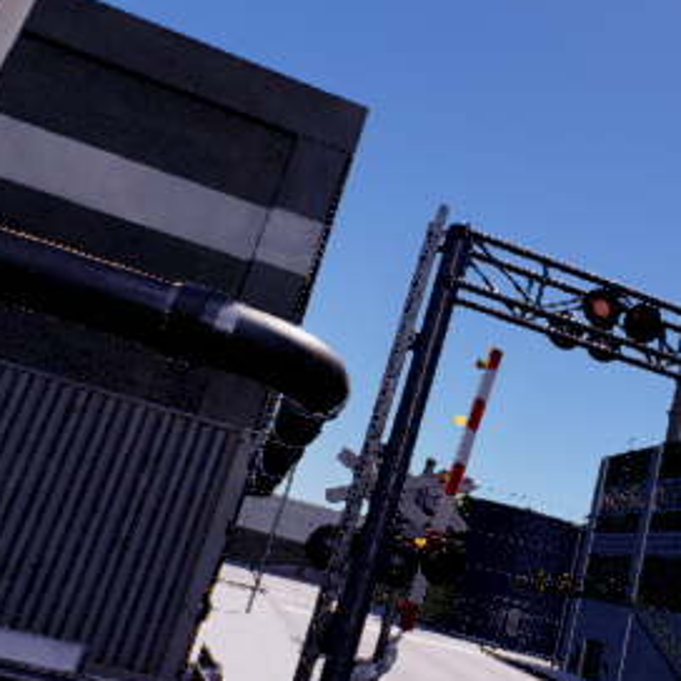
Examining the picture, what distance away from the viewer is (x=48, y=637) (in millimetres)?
8280

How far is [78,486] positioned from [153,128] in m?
7.92

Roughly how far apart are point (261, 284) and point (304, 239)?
3.60ft

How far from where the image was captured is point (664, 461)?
46876 millimetres

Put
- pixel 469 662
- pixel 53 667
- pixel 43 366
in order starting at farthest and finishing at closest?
pixel 469 662 > pixel 43 366 > pixel 53 667

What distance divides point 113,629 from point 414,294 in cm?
667

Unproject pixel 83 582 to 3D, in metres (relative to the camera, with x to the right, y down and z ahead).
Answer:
(-2.39, 2.38, 8.49)

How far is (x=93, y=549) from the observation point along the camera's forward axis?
8559 mm

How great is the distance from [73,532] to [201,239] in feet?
22.4

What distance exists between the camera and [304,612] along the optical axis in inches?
2077

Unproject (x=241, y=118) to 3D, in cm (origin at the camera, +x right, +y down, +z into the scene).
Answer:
(-158, -391, 1496)

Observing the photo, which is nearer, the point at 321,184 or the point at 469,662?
the point at 321,184

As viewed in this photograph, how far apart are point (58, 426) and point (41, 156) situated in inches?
278

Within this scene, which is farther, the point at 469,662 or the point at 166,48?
the point at 469,662

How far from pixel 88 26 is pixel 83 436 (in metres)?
8.76

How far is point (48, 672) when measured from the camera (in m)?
8.04

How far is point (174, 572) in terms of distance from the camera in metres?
8.55

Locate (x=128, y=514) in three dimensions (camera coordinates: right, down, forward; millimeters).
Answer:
(-2011, 1765, 8643)

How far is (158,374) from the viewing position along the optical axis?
542 inches

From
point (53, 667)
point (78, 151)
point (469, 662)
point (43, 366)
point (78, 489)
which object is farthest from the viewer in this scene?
point (469, 662)

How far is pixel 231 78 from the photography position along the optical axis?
14847mm

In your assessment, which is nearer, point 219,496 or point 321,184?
point 219,496

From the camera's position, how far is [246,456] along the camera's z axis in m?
8.84
